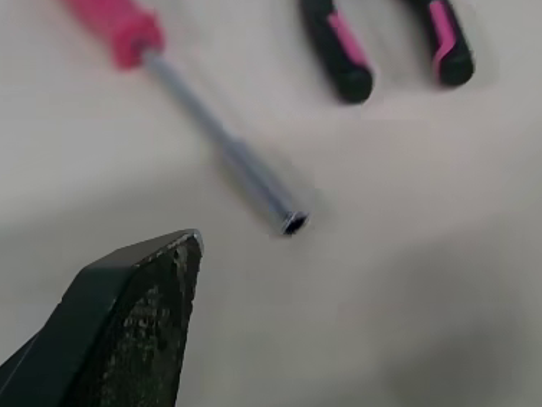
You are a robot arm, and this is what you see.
Q1. What's the range from the camera to the point at (88, 324)?
(A) 40 mm (B) 114 mm (C) 67 mm
A1. C

Q2. What distance separates the point at (396, 219) from the point at (269, 28)?
(A) 84 mm (B) 40 mm
A2. A

Q3. What's the z-distance of the point at (260, 124) from the camera?
(A) 168 mm (B) 275 mm
A3. A

Q4. Looking at this photo, what's the depth of the point at (396, 219)?
(A) 147 mm (B) 312 mm
A4. A

Q5. Depth check: which is nearer the camera, the point at (196, 156) or the point at (269, 28)?
(A) the point at (196, 156) (B) the point at (269, 28)
A5. A

